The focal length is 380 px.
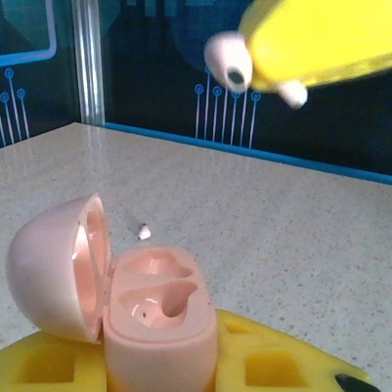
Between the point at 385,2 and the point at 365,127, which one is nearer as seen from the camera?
the point at 385,2

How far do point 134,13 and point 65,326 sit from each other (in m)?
0.76

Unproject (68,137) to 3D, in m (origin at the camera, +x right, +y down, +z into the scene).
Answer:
(-0.249, -0.114, 0.719)

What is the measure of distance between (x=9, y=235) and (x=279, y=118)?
0.47 metres

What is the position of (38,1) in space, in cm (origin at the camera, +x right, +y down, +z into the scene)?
(-28.6, -35.4, 65.8)

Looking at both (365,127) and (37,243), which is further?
(365,127)

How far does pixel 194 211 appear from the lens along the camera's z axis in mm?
477

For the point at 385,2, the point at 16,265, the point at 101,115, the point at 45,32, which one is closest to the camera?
the point at 16,265

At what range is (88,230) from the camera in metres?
0.08

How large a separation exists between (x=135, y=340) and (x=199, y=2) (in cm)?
69.4

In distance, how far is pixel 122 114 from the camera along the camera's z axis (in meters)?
0.82

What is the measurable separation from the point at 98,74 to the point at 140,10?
0.541 ft

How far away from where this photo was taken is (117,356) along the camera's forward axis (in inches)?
2.36

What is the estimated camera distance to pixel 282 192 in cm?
53.6

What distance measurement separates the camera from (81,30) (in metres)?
0.74

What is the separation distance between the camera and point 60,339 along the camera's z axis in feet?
0.22

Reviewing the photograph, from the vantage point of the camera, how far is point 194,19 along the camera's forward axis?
668 mm
